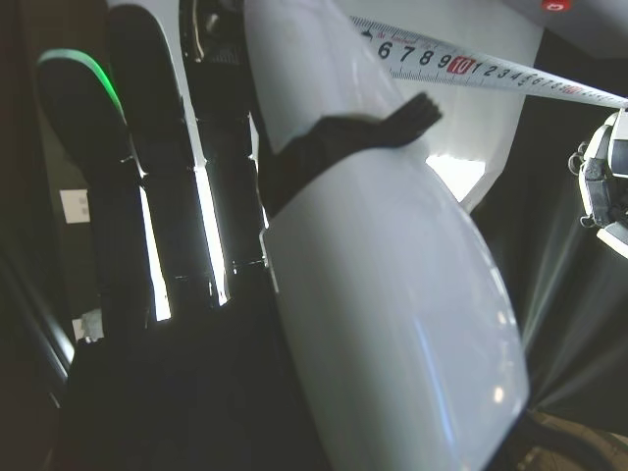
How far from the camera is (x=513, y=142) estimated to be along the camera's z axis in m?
0.588

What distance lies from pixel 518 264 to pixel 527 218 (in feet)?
0.406

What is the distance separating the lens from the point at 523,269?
2.491 feet

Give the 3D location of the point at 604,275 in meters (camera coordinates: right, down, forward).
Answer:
(0.601, 0.047, 0.618)

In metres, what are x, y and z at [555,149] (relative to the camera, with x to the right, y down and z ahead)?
(0.499, -0.214, 0.625)

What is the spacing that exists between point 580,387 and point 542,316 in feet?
0.580

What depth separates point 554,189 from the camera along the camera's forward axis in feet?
2.216

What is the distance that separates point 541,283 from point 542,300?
4.9cm

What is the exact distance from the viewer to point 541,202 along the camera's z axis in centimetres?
68.1

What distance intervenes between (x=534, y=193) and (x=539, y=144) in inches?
4.38

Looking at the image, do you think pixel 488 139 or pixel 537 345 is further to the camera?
pixel 537 345

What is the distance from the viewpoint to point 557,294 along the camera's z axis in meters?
0.727

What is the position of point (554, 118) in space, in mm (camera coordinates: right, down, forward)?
(468, -263, 586)

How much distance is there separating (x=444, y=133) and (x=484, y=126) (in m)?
0.105

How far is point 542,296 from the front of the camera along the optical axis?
765mm

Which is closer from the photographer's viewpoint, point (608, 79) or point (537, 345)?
point (608, 79)

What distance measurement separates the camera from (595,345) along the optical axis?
2.132 feet

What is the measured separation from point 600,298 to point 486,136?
1.440 ft

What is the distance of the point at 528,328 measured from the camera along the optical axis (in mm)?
816

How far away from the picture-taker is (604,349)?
630 millimetres
